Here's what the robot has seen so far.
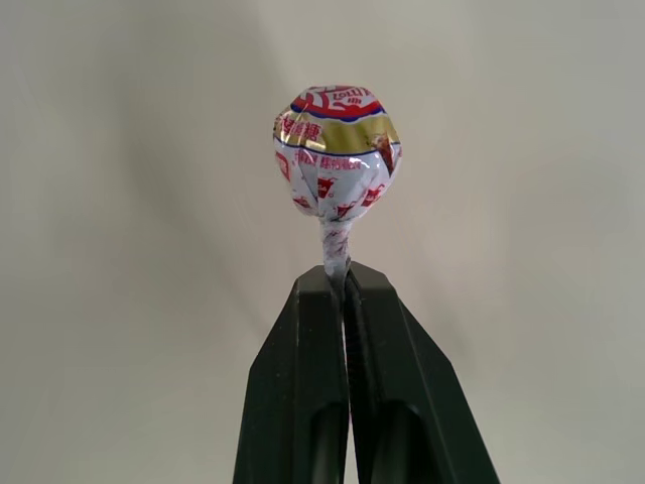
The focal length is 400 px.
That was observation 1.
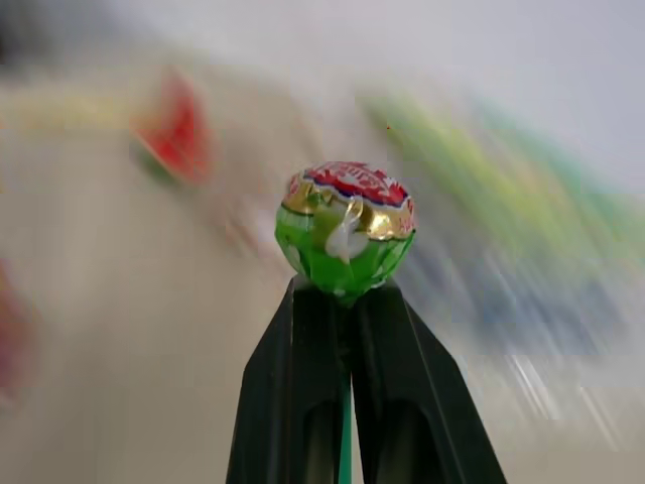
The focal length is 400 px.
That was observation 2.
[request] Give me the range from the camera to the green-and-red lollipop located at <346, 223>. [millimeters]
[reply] about 68 mm
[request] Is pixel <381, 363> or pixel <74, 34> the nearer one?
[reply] pixel <381, 363>
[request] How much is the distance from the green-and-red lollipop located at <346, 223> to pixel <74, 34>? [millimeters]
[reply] about 1034 mm
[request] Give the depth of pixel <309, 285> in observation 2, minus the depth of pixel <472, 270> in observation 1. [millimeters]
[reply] -58 mm
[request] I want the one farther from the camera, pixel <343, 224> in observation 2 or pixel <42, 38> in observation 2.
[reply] pixel <42, 38> in observation 2
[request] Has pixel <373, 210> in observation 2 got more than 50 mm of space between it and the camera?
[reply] yes
